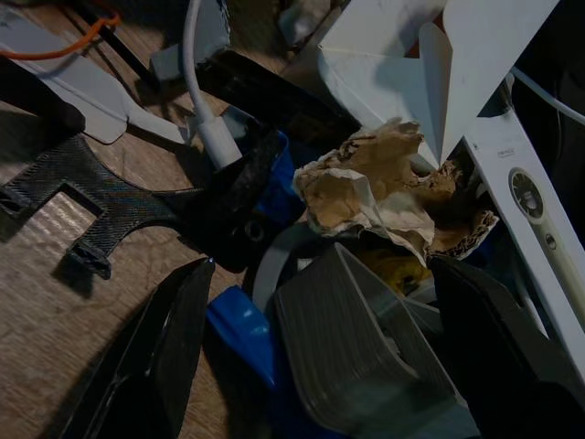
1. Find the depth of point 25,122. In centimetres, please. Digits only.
10.8
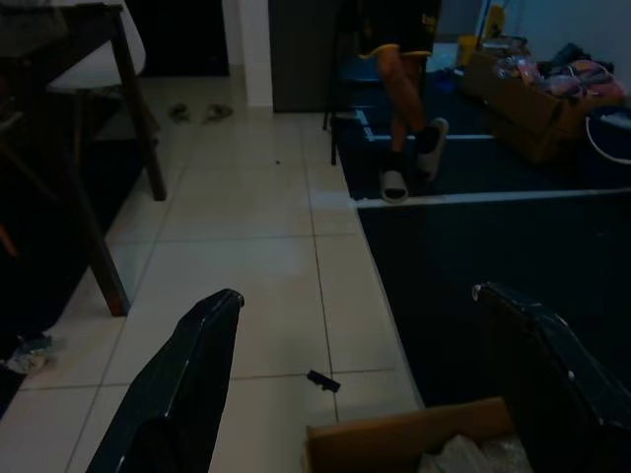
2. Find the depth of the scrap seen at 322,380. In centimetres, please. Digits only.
89.9
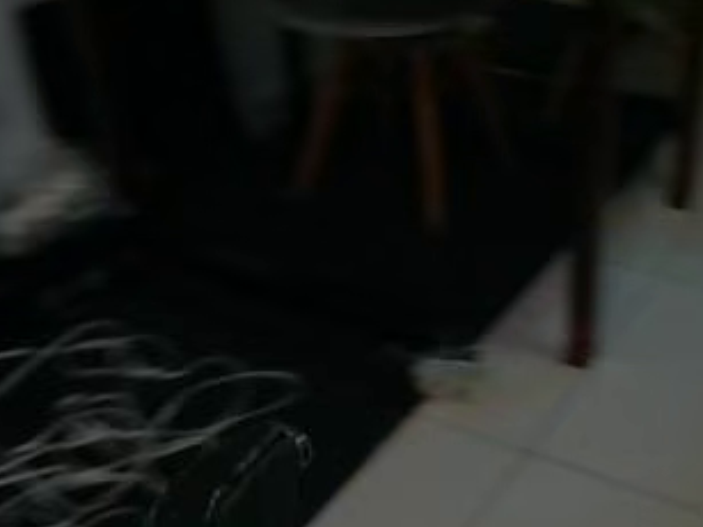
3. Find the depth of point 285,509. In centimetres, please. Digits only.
12.1
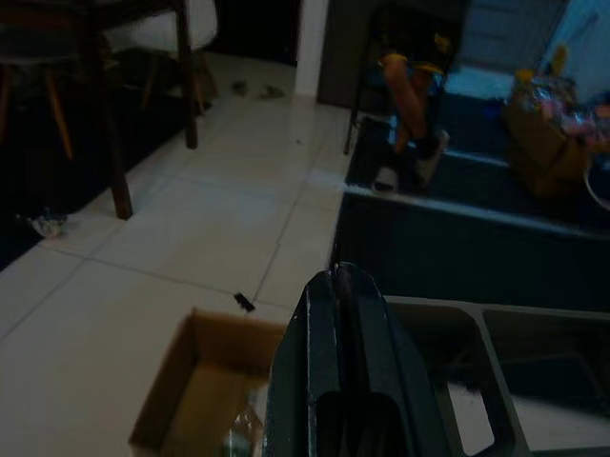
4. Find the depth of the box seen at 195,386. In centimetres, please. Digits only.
85.1
